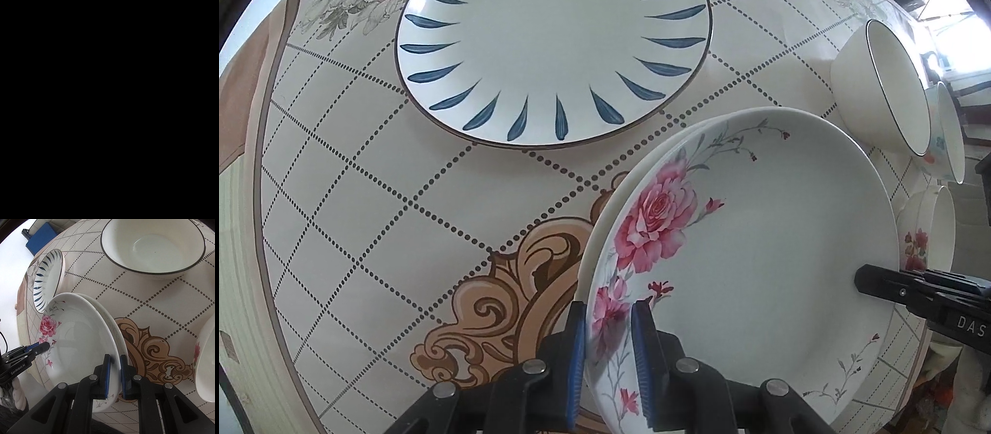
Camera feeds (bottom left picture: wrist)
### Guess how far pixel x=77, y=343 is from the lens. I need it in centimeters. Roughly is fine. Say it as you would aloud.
seventeen centimetres

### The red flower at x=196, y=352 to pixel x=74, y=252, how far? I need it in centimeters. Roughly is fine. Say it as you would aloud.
twenty-nine centimetres

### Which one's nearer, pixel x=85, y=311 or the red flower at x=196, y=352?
the red flower at x=196, y=352

